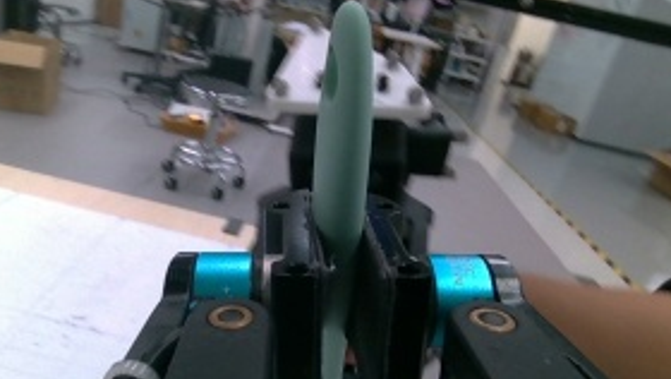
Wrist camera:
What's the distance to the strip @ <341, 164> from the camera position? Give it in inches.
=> Approximately 3.5 inches.
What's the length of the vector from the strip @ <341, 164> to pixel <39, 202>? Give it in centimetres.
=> Approximately 56.4 centimetres.
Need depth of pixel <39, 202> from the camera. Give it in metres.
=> Approximately 0.546 metres.
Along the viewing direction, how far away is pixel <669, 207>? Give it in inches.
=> Approximately 164.6 inches.
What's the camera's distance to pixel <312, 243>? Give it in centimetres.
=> Approximately 8.7 centimetres.
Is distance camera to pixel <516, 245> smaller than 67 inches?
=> No.
